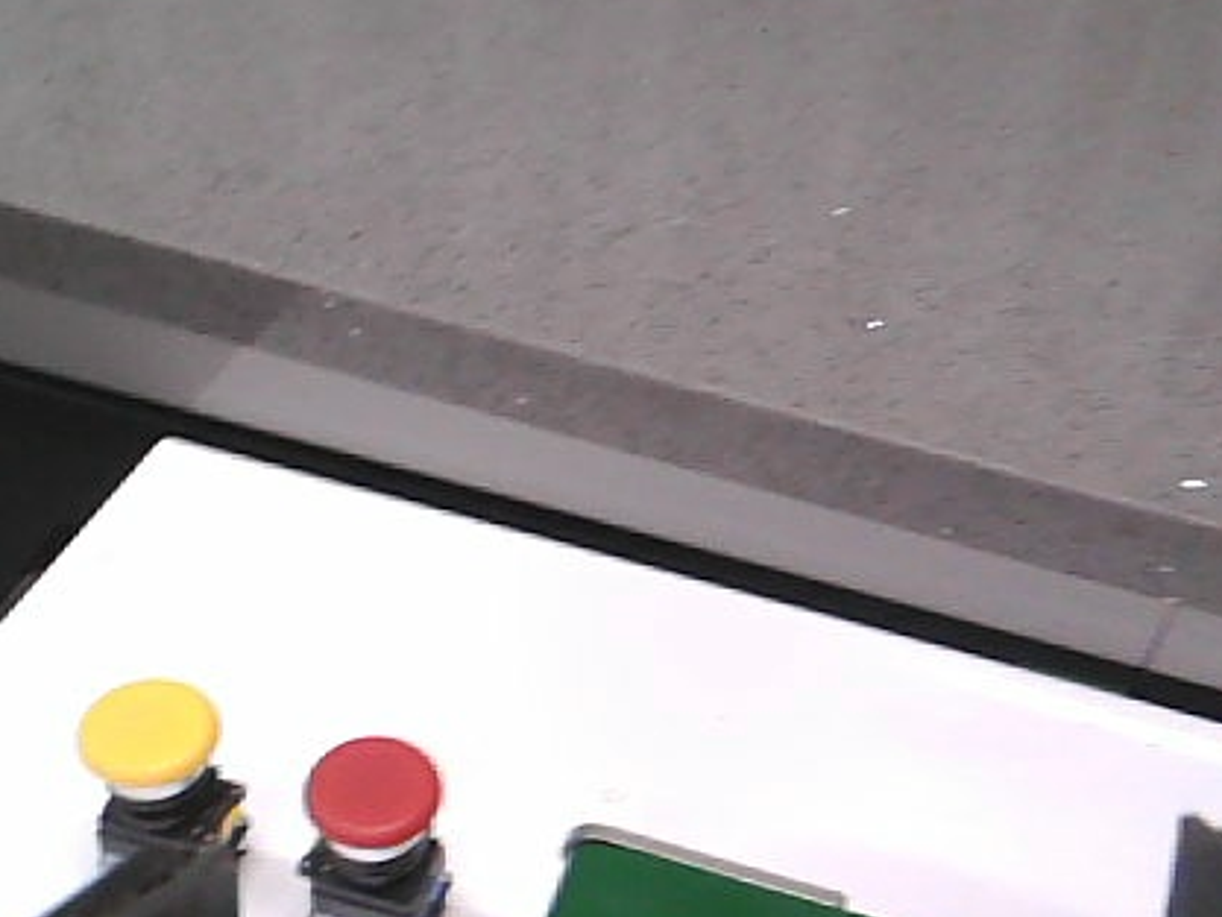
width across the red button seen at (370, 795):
3.7 centimetres.
